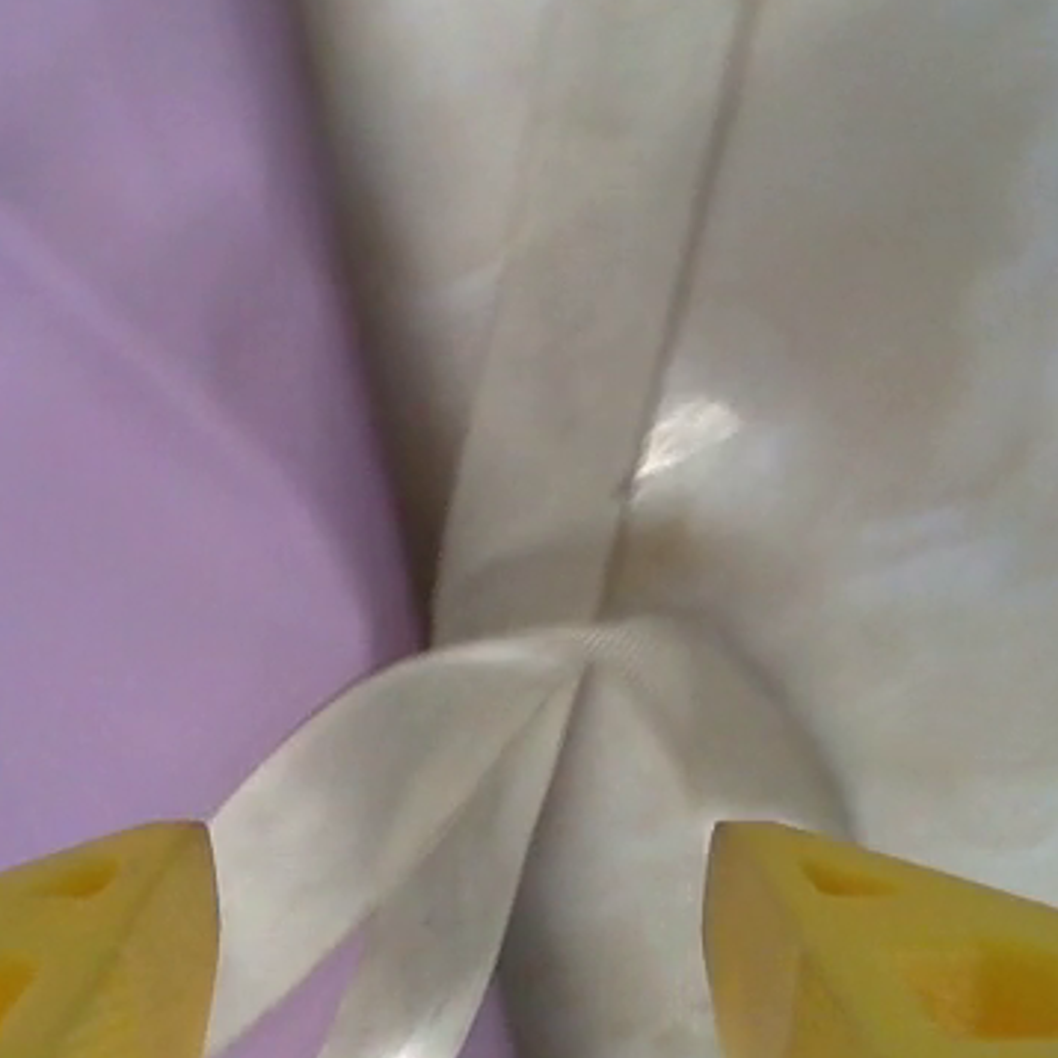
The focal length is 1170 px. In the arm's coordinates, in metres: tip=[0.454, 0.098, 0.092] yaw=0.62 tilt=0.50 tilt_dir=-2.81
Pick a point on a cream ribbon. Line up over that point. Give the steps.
Cream ribbon: pixel (389, 819)
Where the gripper would land: (727, 531)
Error right in the picture ~ -0.038 m
Error up in the picture ~ -0.042 m
Picture right, in the arm's axes = (cos(yaw), sin(yaw)) = (cos(0.62), sin(0.62)) = (0.814, 0.581)
Picture up, in the arm's axes = (-sin(yaw), cos(yaw)) = (-0.581, 0.814)
Move = error right * picture right + error up * picture up = -0.038 * (0.814, 0.581) + (-0.042) * (-0.581, 0.814) = (-0.007, -0.056) m
New position = tip + move = (0.454, 0.098) + (-0.007, -0.056) = (0.447, 0.042) m
Length of the move = sqrt((-0.007)**2 + (-0.056)**2) = 0.056 m
Lined up before the move (within 0.02 m)? 0.056 >= 0.02, so no
